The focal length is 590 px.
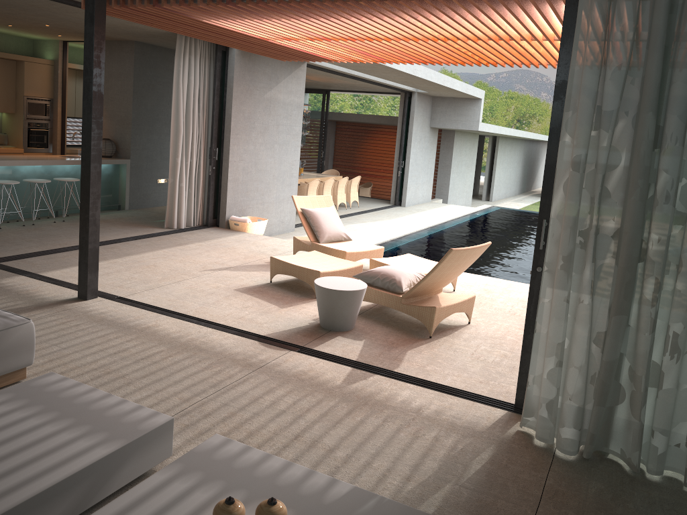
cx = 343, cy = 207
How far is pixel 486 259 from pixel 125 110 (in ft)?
22.6

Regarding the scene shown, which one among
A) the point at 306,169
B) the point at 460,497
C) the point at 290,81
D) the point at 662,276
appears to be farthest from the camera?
the point at 306,169

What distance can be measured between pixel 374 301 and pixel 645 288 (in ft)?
9.26

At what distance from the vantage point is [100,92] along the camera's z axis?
205 inches

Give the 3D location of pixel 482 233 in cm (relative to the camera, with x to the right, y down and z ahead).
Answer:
(313, 58, 1334)

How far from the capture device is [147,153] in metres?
10.8

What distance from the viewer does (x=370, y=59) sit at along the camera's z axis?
334 inches

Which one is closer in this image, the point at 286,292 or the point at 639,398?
the point at 639,398

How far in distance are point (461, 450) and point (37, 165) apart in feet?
25.9

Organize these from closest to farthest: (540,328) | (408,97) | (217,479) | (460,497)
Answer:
(217,479) → (460,497) → (540,328) → (408,97)

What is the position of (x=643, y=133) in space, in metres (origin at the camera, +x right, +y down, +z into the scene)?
(1.56, -0.39, 3.09)

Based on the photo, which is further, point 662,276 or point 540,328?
point 540,328

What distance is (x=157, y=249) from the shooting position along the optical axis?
7.76 m

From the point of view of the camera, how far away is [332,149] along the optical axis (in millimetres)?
22854

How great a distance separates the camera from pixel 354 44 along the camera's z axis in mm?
7204

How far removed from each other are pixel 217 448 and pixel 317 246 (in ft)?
16.0

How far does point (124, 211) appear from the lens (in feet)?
34.0

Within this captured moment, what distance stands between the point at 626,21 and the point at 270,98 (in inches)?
306

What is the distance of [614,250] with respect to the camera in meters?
3.33

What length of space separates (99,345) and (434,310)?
8.87 feet

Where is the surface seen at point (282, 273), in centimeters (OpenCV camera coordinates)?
(-67, 71, 644)

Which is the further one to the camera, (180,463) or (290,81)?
(290,81)

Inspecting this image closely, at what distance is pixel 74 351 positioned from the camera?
13.9 ft
